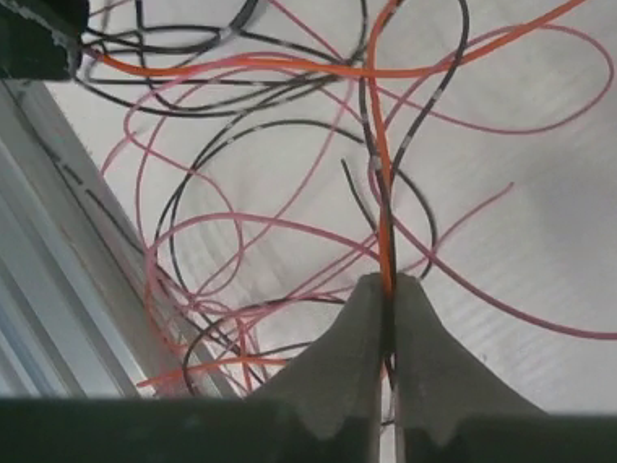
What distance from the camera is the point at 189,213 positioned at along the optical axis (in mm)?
277

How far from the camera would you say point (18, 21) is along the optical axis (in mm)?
135

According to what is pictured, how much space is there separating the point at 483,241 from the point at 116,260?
17.1 centimetres

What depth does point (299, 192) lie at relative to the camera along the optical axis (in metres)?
0.252

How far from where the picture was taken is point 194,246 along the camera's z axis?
0.279 metres

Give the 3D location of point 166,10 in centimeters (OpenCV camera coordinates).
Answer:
(-5.8, -9.1, 26.5)

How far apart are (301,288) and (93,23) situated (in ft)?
0.479

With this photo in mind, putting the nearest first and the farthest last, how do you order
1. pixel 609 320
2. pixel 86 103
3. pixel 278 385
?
pixel 278 385 → pixel 609 320 → pixel 86 103

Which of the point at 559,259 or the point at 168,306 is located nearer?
the point at 559,259

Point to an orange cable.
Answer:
(385, 231)

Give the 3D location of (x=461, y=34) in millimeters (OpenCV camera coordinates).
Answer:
(53, -69, 214)

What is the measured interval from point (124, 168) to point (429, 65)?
0.144m

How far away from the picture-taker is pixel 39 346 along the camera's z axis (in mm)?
330

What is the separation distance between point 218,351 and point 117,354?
5.5 centimetres

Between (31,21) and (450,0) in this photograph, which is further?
(450,0)

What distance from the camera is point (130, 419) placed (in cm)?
3.5

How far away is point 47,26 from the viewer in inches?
5.47

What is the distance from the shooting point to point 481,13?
0.210m
